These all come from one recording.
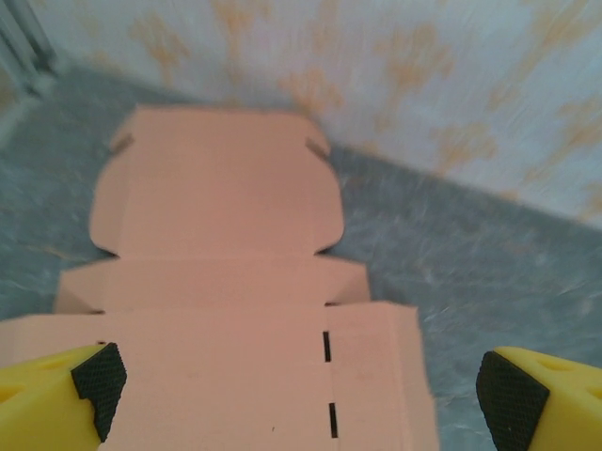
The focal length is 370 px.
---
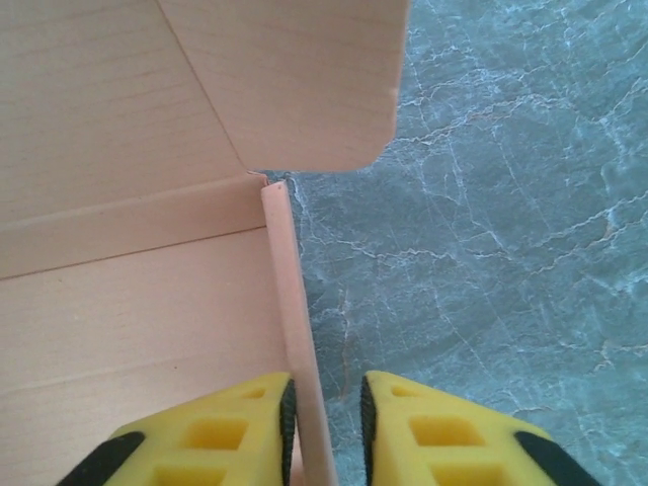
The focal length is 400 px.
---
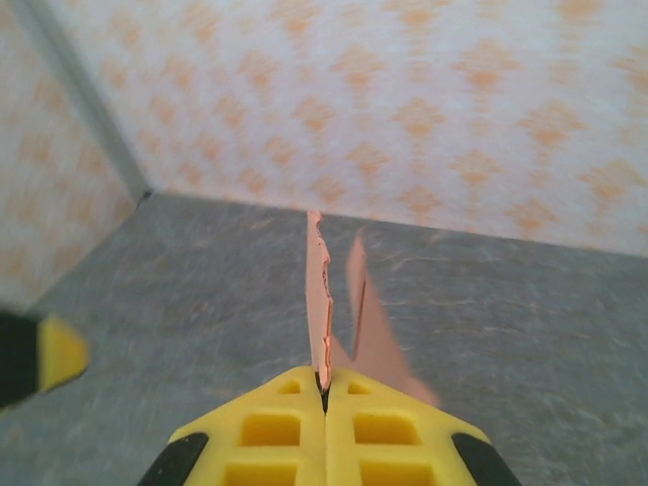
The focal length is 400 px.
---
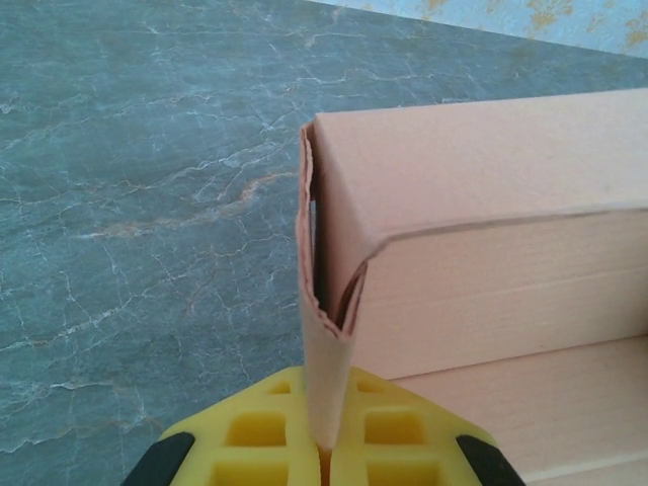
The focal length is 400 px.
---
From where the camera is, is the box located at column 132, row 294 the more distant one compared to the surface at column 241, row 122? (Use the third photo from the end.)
Yes.

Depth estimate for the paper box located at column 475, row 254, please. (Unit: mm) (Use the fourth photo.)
About 115 millimetres.

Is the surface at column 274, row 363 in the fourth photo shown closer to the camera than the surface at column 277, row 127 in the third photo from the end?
No.

